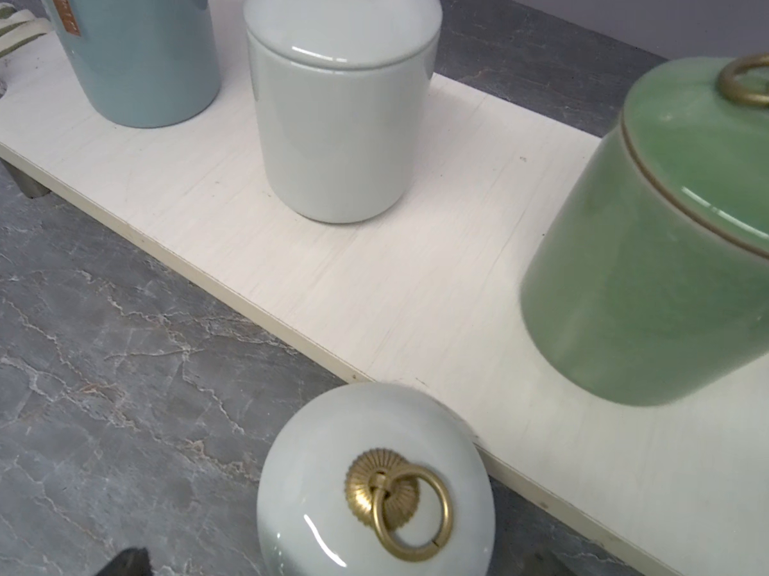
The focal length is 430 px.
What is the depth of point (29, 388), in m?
0.23
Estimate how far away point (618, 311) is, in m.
0.14
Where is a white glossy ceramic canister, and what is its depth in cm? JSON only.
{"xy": [342, 29], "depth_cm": 14.6}
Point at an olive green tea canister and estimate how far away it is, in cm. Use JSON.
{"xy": [757, 197], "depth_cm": 10.3}
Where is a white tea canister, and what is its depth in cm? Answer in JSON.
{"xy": [381, 573], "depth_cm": 11.9}
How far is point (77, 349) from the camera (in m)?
0.25
